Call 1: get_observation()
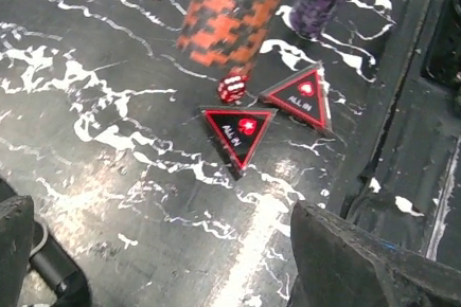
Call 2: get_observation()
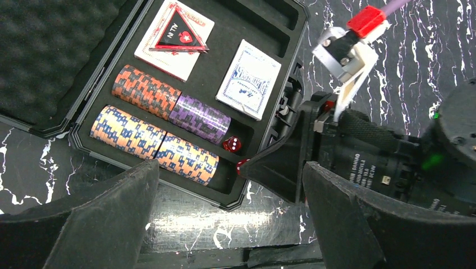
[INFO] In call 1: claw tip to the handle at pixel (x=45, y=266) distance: 20 centimetres
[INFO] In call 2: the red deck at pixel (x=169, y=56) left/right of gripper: Left
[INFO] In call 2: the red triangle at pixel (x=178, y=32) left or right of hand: Left
